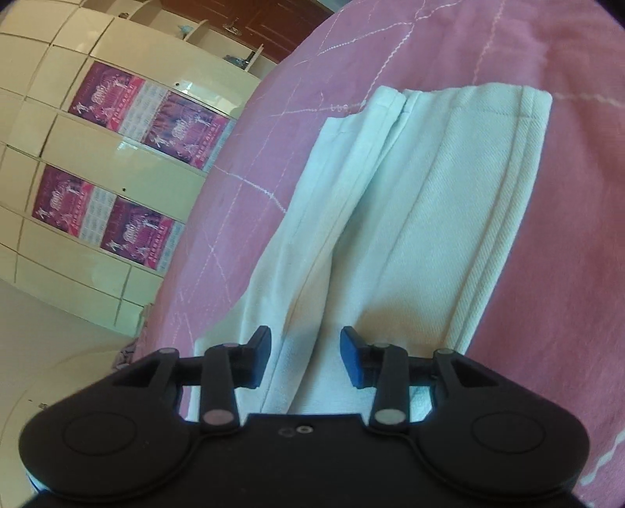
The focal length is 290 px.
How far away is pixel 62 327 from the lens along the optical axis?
1.50 metres

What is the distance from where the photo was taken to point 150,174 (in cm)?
164.2

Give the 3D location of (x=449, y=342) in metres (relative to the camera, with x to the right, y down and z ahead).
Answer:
(0.057, 0.031, 0.104)

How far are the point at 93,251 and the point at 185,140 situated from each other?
1.01 meters

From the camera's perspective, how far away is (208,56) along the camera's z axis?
148.0 centimetres

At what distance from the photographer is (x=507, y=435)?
42mm

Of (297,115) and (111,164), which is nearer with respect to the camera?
(297,115)

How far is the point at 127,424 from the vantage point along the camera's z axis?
46 mm

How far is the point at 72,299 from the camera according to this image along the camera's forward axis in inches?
65.30

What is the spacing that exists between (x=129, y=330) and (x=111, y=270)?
0.51 metres

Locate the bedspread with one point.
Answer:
(547, 273)

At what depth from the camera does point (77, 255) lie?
1587mm

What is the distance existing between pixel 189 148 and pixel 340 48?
1645 mm

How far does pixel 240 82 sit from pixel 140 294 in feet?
5.45

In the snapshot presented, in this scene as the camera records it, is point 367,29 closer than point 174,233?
Yes

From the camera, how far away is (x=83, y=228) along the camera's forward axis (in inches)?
61.33

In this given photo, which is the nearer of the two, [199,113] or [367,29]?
[367,29]

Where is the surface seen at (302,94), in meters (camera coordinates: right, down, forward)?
(-0.006, -0.253, 0.379)
